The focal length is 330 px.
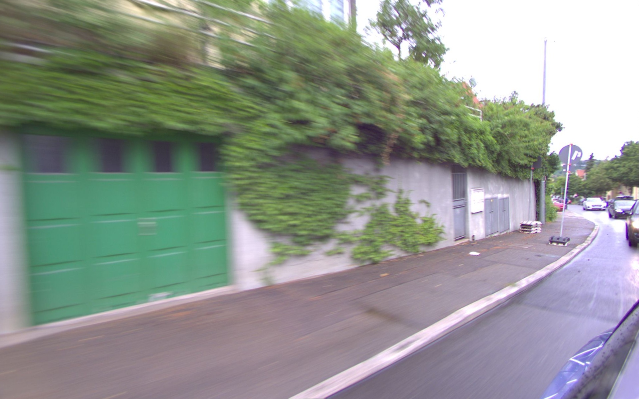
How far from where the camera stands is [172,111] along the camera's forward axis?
4.09 meters

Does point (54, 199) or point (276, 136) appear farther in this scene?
point (276, 136)

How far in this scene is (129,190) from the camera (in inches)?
163

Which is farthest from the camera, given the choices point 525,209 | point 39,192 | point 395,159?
point 525,209

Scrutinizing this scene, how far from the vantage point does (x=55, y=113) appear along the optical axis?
3.47 meters

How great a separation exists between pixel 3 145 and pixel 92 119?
806mm

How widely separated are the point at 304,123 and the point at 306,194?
1118mm

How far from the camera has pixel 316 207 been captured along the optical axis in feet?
18.2

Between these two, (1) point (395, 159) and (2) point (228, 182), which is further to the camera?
(1) point (395, 159)

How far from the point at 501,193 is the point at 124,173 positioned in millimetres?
11897

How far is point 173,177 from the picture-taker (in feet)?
14.6

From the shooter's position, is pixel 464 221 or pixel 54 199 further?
pixel 464 221

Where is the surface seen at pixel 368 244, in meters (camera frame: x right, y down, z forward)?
(1.07, 0.95, 6.59)

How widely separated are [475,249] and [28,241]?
350 inches

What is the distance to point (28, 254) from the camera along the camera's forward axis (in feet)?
11.7

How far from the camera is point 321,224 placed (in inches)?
222

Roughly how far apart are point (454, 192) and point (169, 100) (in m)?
8.77

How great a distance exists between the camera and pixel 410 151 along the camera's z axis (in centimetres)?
703

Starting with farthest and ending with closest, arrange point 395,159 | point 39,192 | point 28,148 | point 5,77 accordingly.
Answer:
point 395,159 → point 28,148 → point 39,192 → point 5,77

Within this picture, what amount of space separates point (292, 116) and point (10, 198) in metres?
3.39

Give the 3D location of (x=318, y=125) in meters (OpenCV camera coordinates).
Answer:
(0.05, -0.99, 4.82)

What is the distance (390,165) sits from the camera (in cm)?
713

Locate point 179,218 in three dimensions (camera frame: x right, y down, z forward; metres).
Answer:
(-1.85, 0.30, 4.51)
